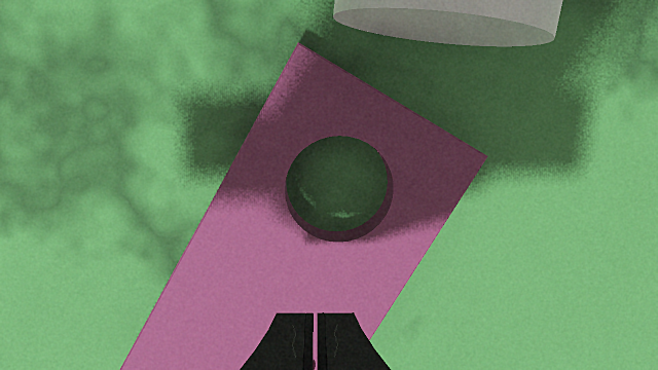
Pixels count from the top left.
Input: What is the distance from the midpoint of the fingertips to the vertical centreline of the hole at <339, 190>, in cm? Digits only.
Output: 2.5
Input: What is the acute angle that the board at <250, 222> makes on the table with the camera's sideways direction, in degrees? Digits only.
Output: 60
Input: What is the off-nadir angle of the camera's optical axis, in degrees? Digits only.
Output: 12
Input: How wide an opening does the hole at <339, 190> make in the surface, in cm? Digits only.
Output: 3.0
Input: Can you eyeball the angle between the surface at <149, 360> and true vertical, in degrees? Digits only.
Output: 90
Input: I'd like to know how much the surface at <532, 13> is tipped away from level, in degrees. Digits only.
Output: 26
